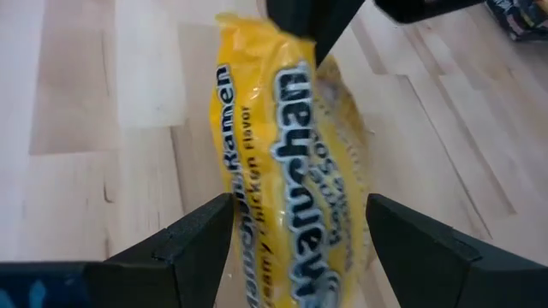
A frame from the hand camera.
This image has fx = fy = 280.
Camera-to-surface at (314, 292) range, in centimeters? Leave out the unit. 10.0
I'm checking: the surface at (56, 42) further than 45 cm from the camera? no
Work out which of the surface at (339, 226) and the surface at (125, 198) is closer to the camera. surface at (339, 226)
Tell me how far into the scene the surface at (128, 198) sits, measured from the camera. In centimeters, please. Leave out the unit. 15.7
